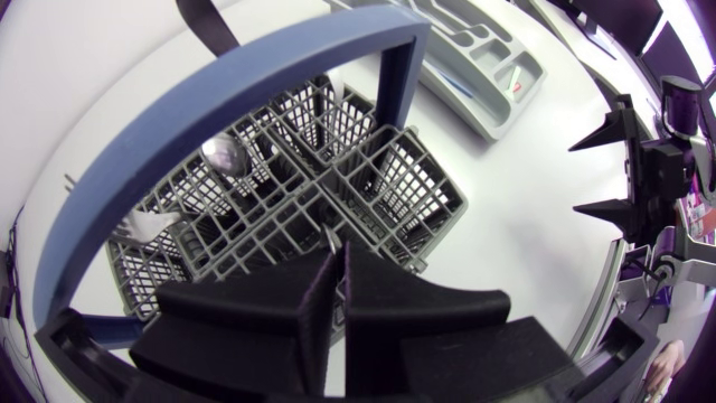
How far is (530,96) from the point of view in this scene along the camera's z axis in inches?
12.34

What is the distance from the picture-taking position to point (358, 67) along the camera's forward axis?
0.343 metres

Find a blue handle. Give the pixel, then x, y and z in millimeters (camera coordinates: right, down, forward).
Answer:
[201, 123], at (-32, -13, 49)

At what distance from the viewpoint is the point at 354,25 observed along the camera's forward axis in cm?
6.5

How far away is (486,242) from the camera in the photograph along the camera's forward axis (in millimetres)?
257

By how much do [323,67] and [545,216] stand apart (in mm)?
359

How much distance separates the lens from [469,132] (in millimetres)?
311

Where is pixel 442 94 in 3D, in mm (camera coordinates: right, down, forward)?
(128, -119, 311)

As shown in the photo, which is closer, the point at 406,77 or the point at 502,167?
the point at 406,77

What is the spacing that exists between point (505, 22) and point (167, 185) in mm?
741

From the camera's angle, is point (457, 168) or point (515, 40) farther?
point (515, 40)

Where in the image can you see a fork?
(140, 224)

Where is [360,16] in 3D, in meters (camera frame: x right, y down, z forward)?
(0.004, -0.053, 0.068)

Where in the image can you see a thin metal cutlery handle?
[329,235]

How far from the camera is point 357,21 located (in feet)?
0.218

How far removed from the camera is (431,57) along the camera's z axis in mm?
356

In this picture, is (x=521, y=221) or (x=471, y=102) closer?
(x=521, y=221)

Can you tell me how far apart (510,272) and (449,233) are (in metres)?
0.099

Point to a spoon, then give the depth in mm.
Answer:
[227,152], 134 mm

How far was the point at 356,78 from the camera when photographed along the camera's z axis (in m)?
0.334

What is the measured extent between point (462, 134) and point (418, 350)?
12.62 inches
